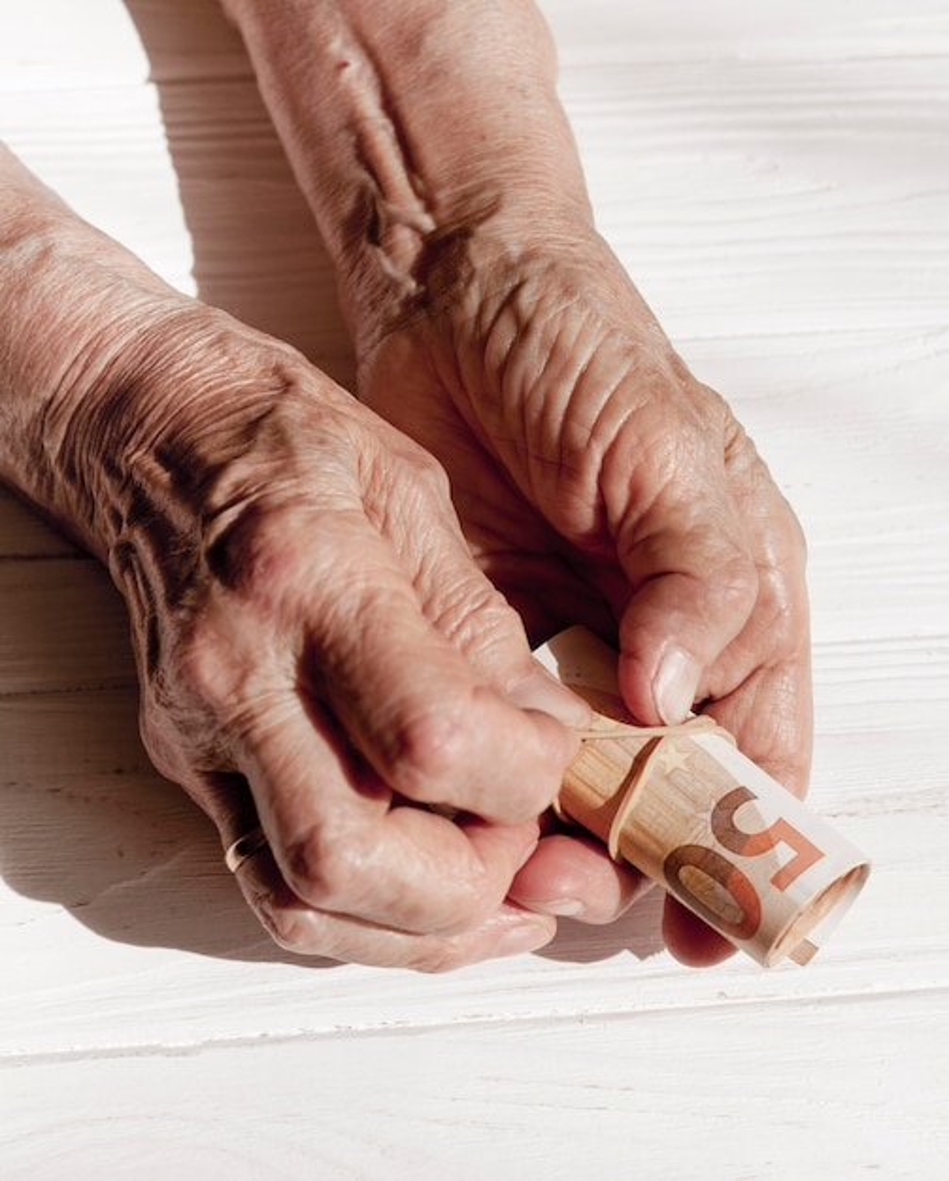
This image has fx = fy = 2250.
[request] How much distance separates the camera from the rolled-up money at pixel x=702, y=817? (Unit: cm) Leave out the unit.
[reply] 41.0
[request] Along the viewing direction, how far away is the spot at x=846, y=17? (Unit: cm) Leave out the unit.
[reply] 57.4
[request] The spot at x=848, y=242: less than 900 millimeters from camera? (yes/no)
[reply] yes
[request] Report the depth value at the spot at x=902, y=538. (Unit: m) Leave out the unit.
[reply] 0.495
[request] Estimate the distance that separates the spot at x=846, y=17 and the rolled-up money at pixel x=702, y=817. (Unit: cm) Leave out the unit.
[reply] 25.5
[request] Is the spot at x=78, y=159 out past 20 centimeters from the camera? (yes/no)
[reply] yes
